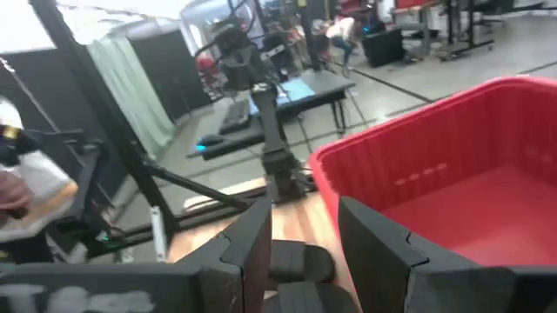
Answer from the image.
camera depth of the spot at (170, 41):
185.7 inches
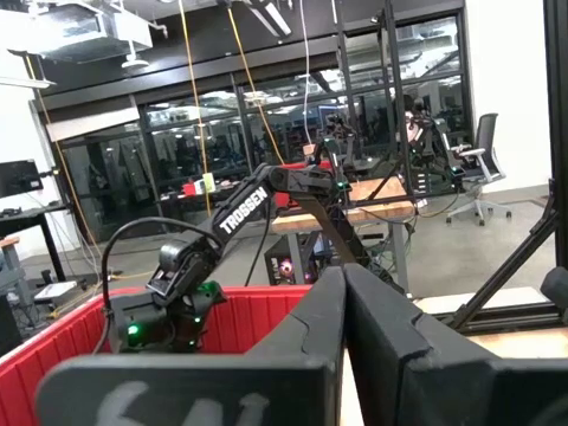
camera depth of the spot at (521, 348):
26.7 inches
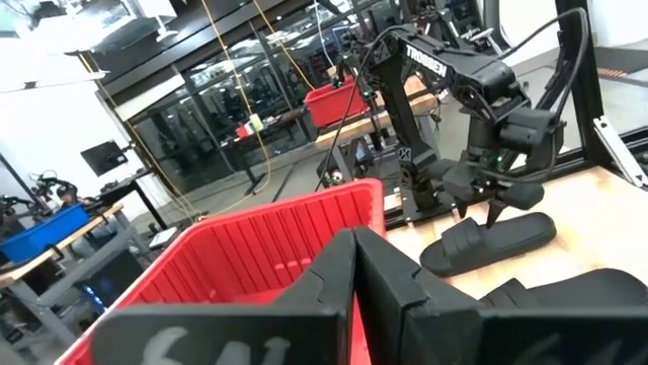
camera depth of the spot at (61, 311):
112.4 inches
